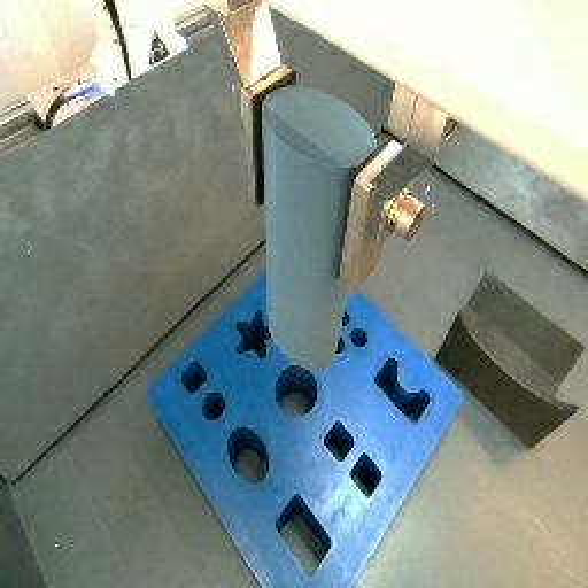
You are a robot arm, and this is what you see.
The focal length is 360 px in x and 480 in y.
The spot at (370, 357) nearer to the lens than the spot at (529, 269)?
yes
The spot at (497, 95) nearer to the lens than the spot at (538, 458)?
yes
Distance of the blue block located at (230, 391) from the lens?
approx. 364 mm
Taking 300 mm as the threshold, is the spot at (187, 476) beyond it from the camera?
yes
For the log: distance between the spot at (529, 269) and the blue block located at (230, 391)?
approx. 427 mm
